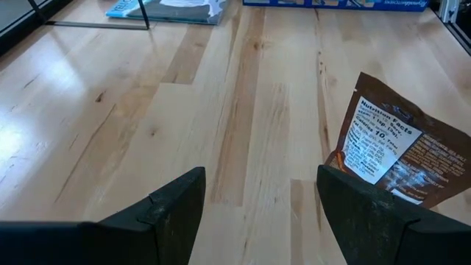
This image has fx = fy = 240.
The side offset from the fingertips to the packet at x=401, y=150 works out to 4 inches to the right.
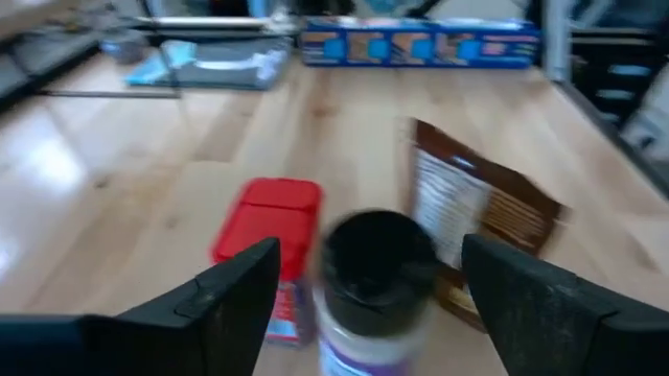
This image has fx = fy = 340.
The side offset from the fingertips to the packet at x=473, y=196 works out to 2 inches to the right.
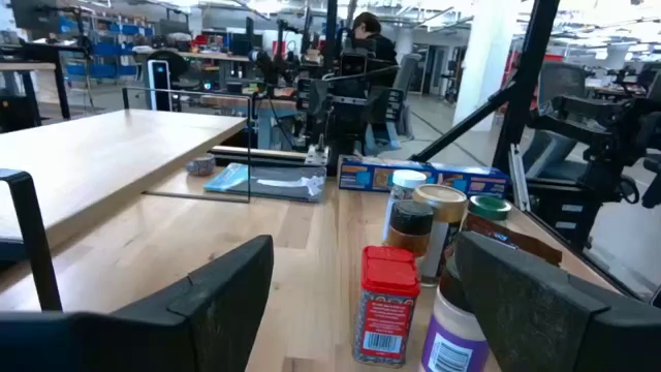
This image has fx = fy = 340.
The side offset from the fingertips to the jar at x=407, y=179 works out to 3 inches to the right.
